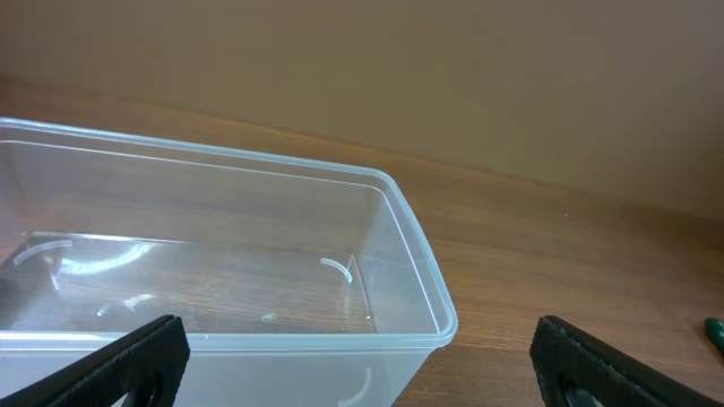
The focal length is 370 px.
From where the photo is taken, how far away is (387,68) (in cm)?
55.4

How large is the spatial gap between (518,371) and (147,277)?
1.040 ft

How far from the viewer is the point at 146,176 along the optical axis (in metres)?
0.303

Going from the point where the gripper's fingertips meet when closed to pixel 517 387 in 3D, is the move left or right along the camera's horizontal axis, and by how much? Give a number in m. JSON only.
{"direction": "right", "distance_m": 0.126}

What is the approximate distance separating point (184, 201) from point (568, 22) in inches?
22.44

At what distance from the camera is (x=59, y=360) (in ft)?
0.518

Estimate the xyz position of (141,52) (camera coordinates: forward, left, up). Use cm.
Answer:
(51.7, 31.6, 21.6)

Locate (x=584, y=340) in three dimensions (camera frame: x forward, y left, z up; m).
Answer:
(0.076, -0.046, -0.029)

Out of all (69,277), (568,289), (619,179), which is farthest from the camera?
(619,179)

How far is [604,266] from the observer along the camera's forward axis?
49.2 cm

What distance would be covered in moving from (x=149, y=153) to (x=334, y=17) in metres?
0.338

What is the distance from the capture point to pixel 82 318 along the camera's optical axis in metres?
0.253

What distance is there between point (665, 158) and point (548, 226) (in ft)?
1.105

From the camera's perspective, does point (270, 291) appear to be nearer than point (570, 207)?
Yes

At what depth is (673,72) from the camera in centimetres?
58.6

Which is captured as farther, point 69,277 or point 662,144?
point 662,144

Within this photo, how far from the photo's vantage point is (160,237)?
1.103 ft

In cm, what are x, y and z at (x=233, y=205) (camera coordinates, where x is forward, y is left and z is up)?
(33.0, 11.7, -0.1)

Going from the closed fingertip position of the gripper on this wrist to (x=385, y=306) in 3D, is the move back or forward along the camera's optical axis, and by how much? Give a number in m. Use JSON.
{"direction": "forward", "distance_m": 0.208}

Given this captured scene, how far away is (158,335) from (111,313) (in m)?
0.228

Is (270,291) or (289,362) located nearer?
(289,362)

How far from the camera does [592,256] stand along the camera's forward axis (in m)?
0.506

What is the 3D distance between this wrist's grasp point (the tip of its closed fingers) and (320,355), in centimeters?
10.6

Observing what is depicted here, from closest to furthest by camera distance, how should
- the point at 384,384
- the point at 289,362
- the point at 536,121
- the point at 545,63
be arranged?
the point at 289,362 → the point at 384,384 → the point at 545,63 → the point at 536,121

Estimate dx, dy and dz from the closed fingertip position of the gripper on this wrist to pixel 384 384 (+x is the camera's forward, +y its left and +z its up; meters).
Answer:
(0.132, -0.013, -0.078)

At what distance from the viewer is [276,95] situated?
56.5 cm

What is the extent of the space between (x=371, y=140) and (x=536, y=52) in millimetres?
287
